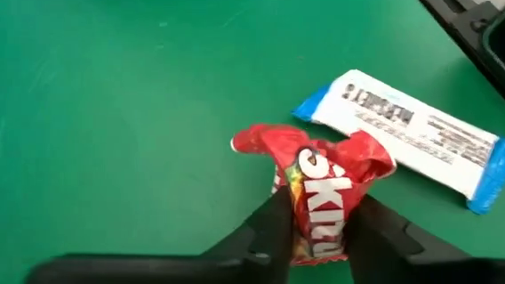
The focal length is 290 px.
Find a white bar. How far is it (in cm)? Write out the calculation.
Location: (411, 133)
Endpoints: (326, 87), (504, 183)
Span in the image = √((504 − 326)² + (183 − 87)²) = 202 px
Real span ≈ 8.2 cm
Distance = focal length × real span / span in the image = 290 × 8.2 / 202 = 11.8 cm
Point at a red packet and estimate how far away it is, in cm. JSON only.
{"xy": [317, 184], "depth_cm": 8.0}
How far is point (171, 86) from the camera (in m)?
0.146
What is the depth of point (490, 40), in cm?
12.4
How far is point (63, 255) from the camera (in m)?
0.125
